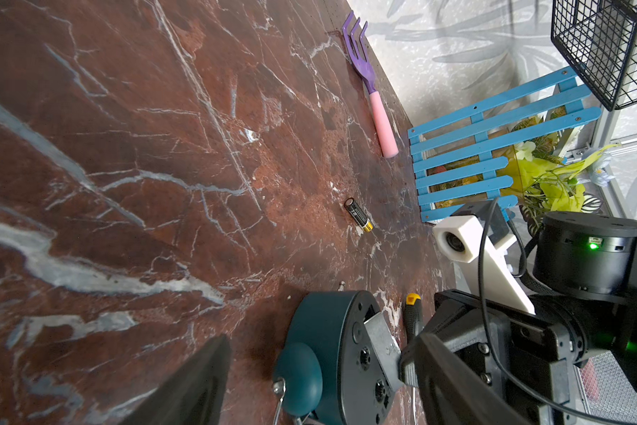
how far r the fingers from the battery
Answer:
About 20.1 cm
